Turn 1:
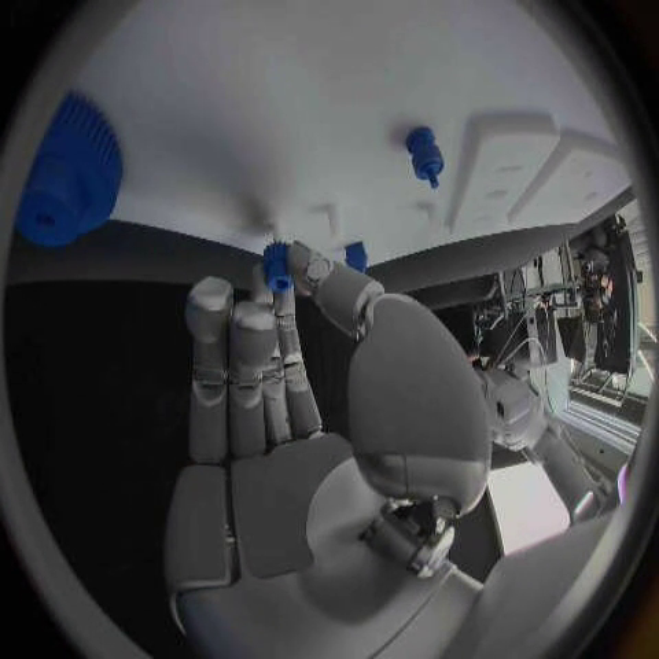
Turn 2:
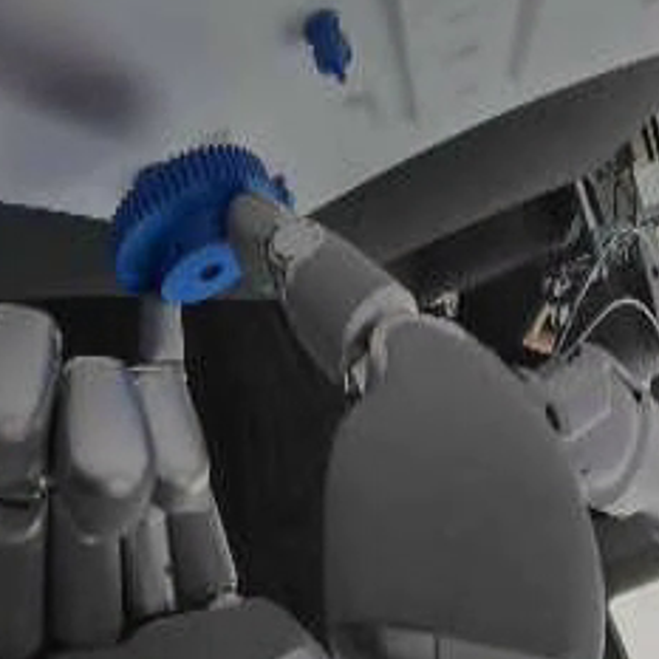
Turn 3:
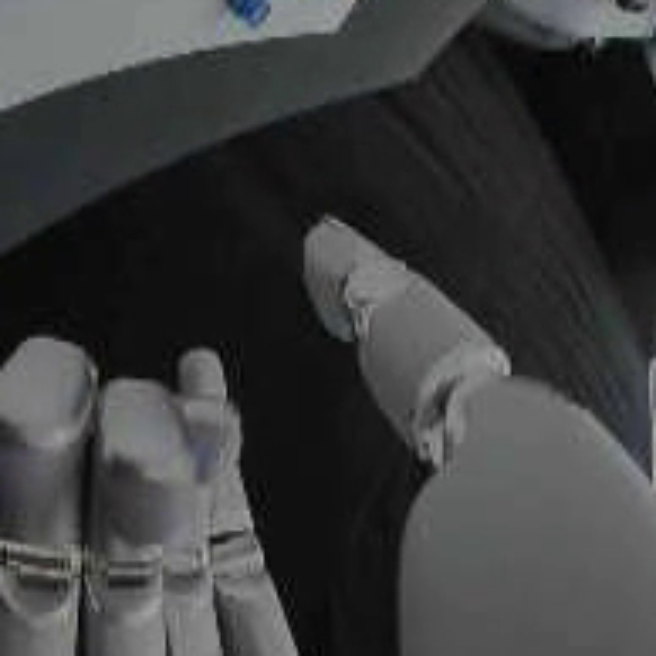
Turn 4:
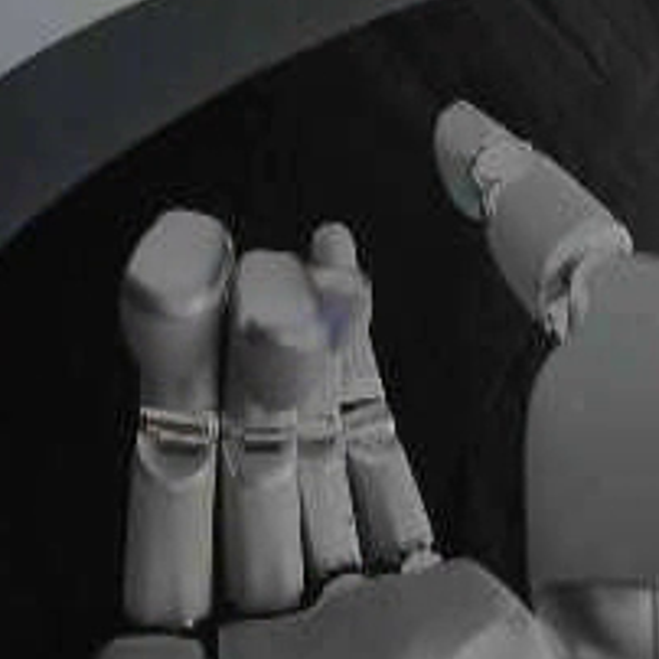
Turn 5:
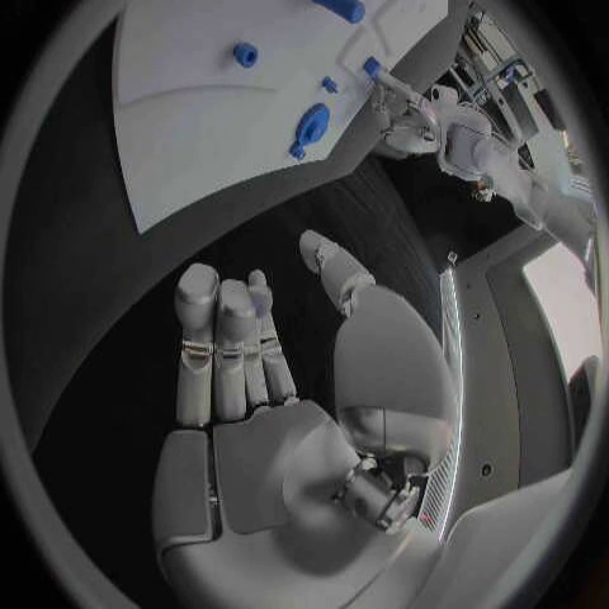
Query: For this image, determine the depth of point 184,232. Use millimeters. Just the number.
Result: 203
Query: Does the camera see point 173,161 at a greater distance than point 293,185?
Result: No
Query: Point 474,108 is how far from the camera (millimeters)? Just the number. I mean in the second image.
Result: 234
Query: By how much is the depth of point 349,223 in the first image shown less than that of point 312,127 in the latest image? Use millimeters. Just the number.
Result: 57
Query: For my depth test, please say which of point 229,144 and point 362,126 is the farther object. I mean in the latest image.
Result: point 362,126
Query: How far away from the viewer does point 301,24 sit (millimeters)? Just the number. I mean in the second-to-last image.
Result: 326
